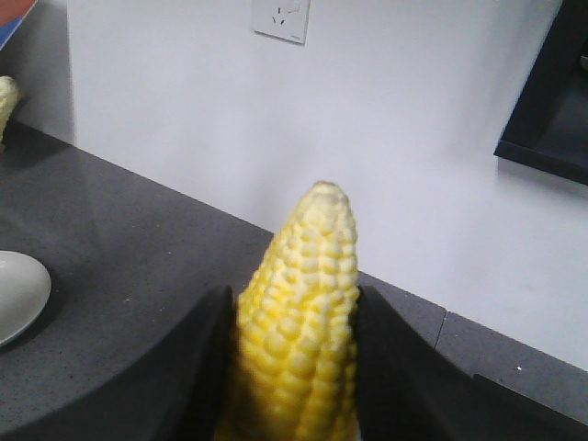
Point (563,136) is 0.336 m above the countertop.
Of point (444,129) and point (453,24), point (444,129) is lower.
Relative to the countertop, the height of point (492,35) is 0.414 m.
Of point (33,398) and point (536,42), point (536,42) is higher.
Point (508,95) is 0.350 m above the countertop.
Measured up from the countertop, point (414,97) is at 0.317 m.
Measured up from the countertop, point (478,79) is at 0.361 m.
